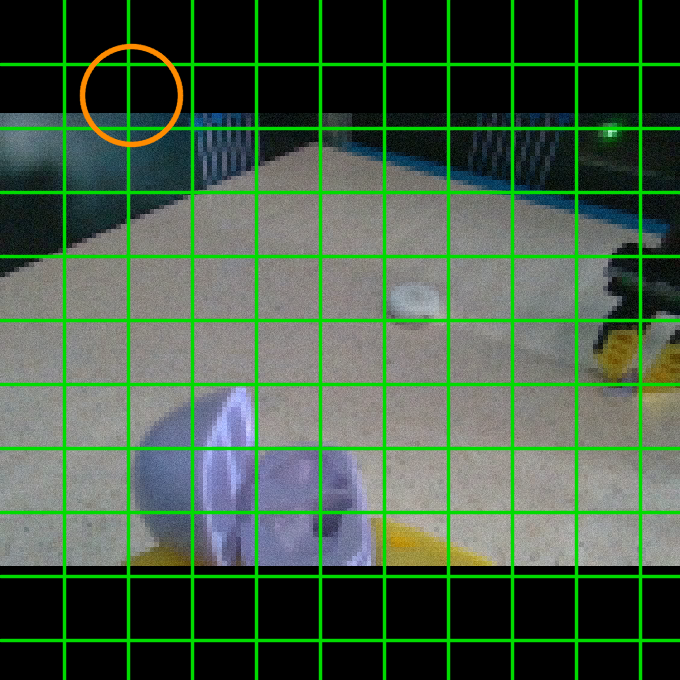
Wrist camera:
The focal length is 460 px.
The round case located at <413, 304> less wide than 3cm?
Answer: nope
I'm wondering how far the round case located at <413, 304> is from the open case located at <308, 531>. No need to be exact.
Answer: roughly 37cm
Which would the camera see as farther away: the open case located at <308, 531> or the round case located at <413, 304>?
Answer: the round case
